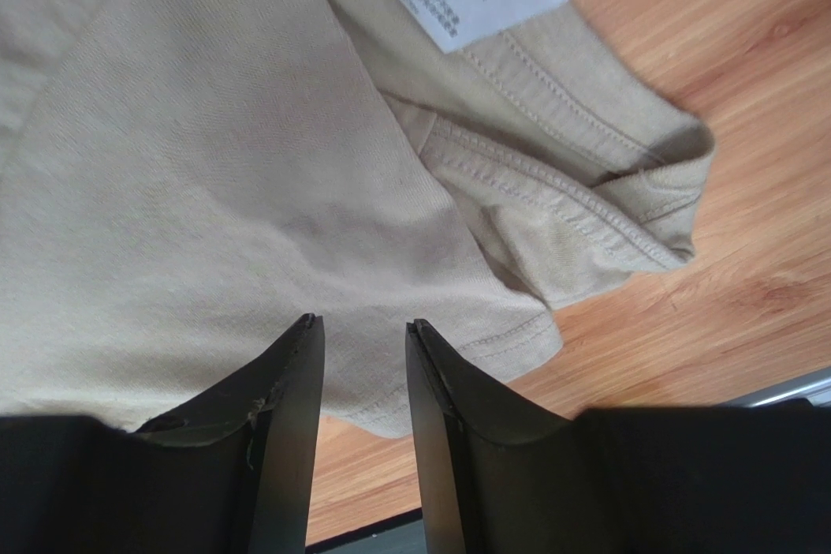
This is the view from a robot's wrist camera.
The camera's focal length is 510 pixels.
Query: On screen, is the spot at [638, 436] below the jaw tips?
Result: Yes.
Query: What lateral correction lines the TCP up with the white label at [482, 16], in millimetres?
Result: 28 mm right.
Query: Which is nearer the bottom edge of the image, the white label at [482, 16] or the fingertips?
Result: The fingertips are closer to the bottom edge than the white label at [482, 16].
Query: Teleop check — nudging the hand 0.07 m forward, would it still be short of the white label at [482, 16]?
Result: no
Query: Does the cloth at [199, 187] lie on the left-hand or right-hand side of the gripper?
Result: For the cloth at [199, 187], it's left.
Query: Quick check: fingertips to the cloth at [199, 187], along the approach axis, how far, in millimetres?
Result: Around 25 mm forward.
